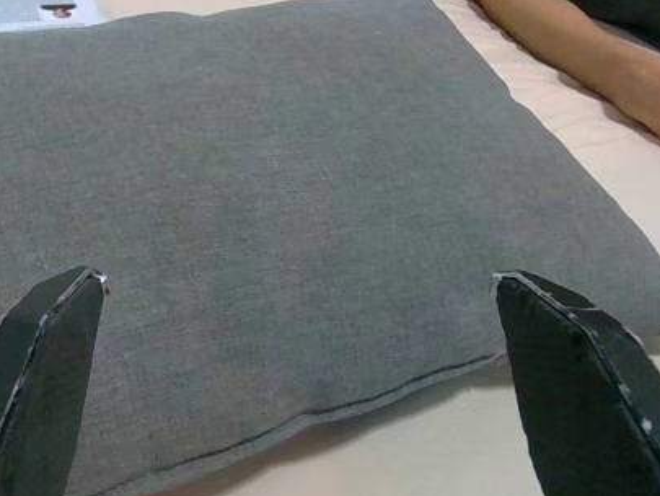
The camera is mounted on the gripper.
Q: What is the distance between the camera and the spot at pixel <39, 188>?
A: Somewhere near 22.8 centimeters.
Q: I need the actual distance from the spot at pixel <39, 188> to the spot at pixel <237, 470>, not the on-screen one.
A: ~14.0 centimeters
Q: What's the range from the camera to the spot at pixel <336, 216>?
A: Estimated at 25.9 centimeters.
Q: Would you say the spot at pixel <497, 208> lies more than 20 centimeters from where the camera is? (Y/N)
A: Y.
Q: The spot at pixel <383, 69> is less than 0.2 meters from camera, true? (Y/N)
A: N.
